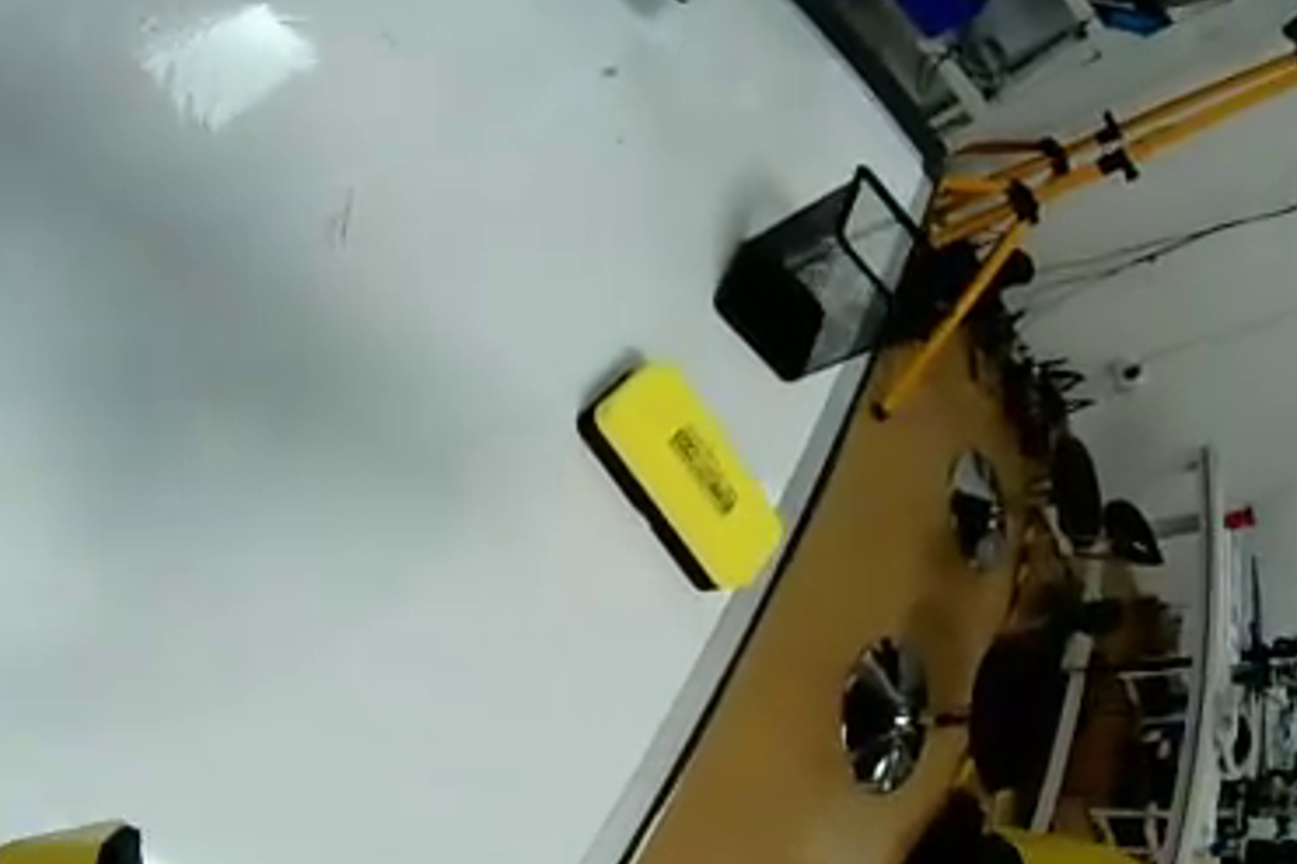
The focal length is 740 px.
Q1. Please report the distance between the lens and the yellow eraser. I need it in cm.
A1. 32.8 centimeters

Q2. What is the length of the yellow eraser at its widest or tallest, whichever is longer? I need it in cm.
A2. 11.1 centimeters

